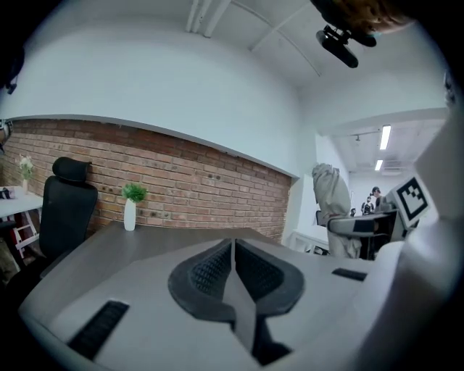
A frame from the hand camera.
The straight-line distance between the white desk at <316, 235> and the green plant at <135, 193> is 166.8 centimeters.
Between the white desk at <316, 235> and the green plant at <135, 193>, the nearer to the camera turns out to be the green plant.
